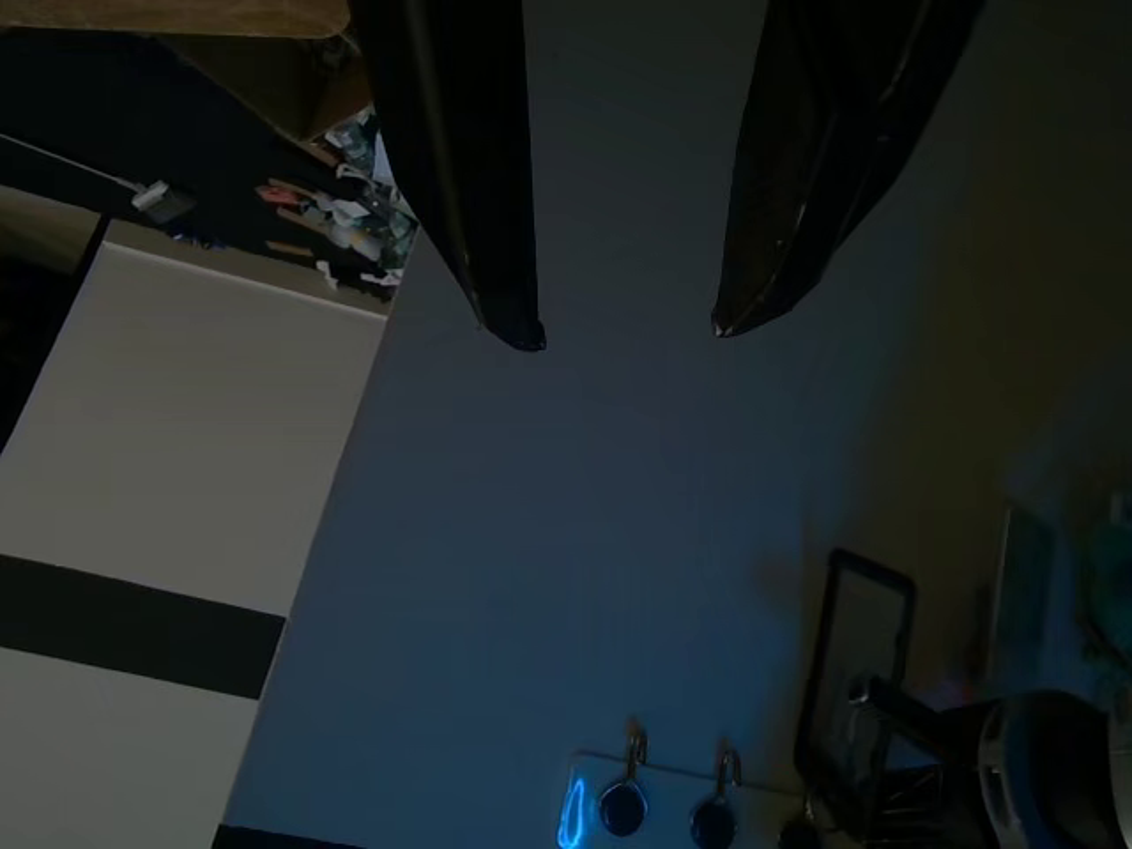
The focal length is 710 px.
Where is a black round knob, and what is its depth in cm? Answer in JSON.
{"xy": [623, 805], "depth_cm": 34.8}
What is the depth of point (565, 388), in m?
0.387
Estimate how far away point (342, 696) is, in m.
0.332
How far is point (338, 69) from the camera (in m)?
1.240
